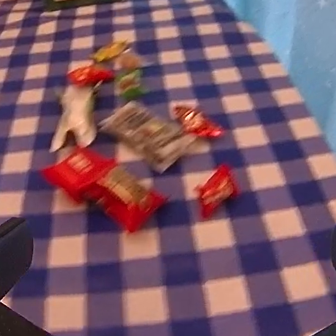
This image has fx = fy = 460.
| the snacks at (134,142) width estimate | 42 mm |
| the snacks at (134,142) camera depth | 414 mm |
